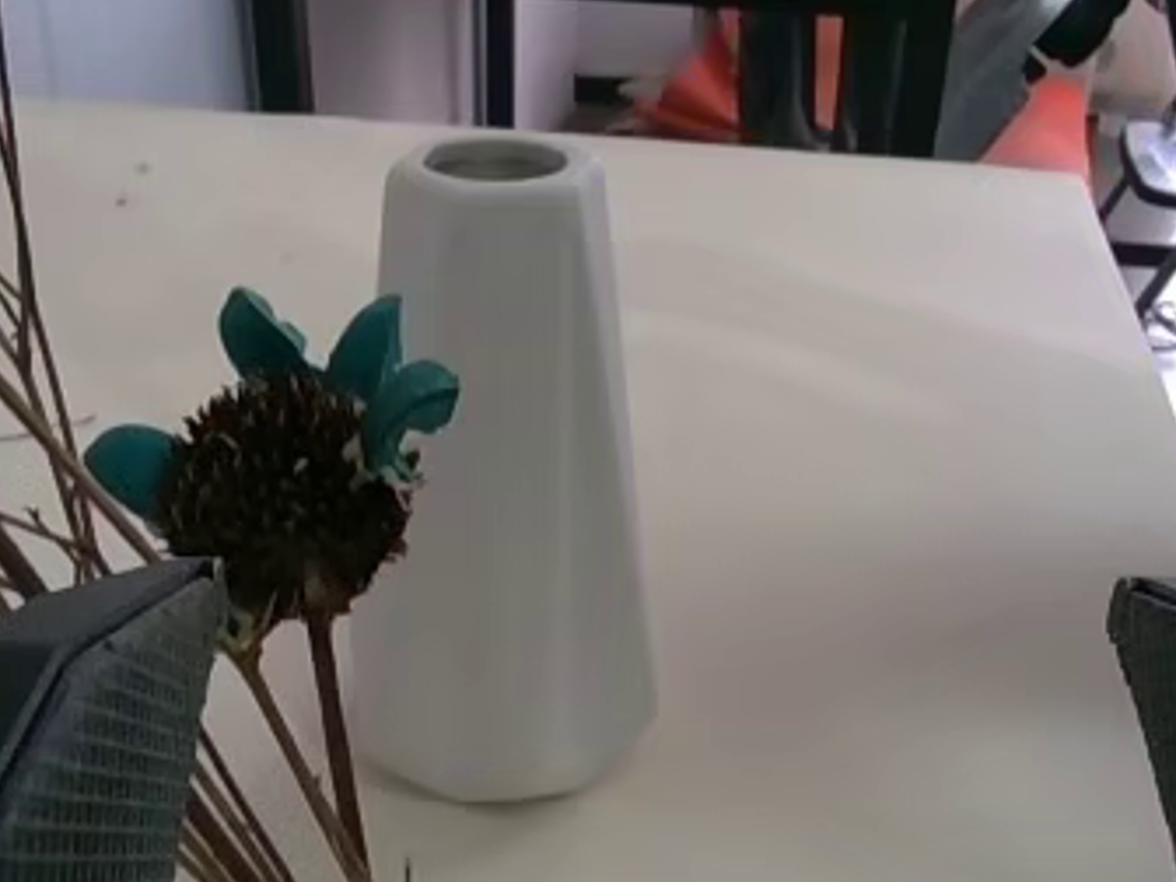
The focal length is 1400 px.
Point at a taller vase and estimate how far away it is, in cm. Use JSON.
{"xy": [502, 663], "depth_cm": 31.5}
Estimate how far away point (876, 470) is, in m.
0.477
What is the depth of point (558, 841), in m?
0.324
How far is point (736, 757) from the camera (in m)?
0.349
